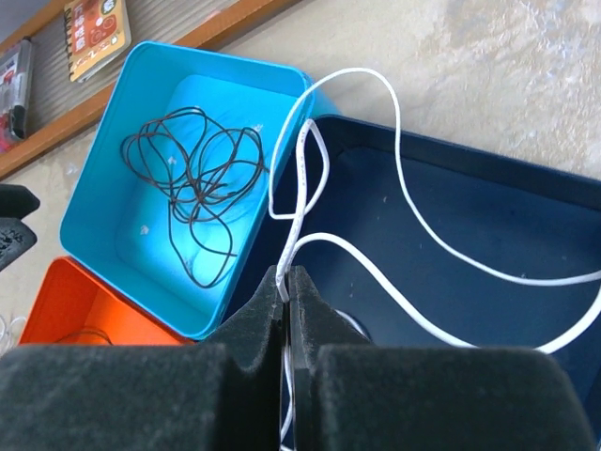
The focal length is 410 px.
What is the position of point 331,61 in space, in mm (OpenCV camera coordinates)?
(23, -124, 311)

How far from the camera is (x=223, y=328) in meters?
0.09

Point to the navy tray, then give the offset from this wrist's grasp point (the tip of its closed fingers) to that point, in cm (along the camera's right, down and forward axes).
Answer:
(543, 236), offset (13.8, -1.2, 7.5)

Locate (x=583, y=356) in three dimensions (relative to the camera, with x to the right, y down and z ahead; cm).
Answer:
(14.3, 6.6, 20.6)

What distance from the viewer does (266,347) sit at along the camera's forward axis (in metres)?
0.07

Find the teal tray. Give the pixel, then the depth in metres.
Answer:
[106, 178], 0.352 metres

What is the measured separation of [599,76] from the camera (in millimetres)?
229

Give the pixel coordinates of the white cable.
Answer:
(291,236)

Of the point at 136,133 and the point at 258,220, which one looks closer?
the point at 258,220

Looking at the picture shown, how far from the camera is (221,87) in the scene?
0.35 m

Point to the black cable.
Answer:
(200, 178)

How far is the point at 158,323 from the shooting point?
0.869 ft

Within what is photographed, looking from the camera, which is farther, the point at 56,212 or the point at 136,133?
the point at 56,212

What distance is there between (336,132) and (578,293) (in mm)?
160

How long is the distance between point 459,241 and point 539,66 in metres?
0.11

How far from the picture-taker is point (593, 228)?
0.704 feet

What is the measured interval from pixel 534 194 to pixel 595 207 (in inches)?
1.17

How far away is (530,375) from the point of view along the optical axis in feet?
0.11

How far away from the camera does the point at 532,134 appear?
239 millimetres

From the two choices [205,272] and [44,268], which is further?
[44,268]

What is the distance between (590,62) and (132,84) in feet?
1.07
